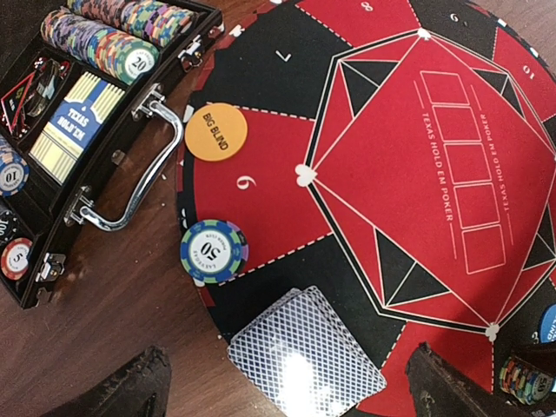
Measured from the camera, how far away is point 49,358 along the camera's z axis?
18.3 cm

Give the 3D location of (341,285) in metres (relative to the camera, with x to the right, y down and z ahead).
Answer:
(0.039, 0.048, 0.198)

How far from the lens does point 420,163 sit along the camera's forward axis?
0.214 m

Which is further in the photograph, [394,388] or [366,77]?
[366,77]

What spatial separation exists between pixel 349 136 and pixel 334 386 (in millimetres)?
177

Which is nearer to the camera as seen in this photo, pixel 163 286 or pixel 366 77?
pixel 163 286

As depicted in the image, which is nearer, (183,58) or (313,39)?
(183,58)

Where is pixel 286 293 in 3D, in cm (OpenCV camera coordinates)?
(0.0, 5.2, 19.7)

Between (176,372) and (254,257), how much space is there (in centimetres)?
10.8

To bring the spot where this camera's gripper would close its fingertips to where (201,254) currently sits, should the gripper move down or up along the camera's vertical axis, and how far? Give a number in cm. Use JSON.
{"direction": "up", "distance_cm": 2.9}

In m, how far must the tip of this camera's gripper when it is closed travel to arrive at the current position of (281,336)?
0.070

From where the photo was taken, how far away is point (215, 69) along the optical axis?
0.222 metres

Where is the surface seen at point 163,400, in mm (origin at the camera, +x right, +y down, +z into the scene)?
(-44, 66, 85)

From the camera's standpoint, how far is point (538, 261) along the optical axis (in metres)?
0.204

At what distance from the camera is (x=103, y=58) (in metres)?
0.186

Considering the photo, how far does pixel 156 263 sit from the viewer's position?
0.199m

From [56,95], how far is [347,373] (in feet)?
1.100

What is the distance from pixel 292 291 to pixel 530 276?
22.3 cm

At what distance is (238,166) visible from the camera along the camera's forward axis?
0.209 m

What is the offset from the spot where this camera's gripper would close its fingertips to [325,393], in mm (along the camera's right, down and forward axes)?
(23, 57, 65)

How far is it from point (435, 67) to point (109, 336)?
1.221 feet

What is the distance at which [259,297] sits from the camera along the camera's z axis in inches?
7.71

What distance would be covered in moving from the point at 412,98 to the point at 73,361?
0.372m

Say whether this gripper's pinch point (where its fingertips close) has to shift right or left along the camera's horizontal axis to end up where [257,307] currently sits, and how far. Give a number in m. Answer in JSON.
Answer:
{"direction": "left", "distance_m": 0.021}

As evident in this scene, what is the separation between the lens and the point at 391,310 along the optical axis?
19.6 cm
